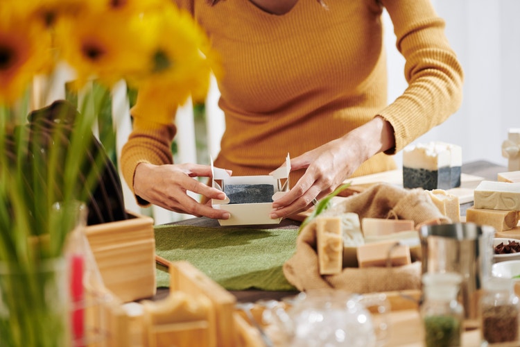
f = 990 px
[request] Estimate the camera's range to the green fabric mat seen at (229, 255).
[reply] about 134.3 centimeters
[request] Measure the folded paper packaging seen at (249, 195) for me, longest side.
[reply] about 12.2 centimeters
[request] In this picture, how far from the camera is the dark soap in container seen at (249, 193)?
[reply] about 151.7 centimeters
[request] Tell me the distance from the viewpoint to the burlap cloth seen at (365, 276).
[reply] about 113.2 centimeters
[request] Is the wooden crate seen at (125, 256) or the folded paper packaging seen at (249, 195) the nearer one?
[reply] the wooden crate
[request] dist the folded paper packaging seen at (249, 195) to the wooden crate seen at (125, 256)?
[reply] about 36.1 centimeters
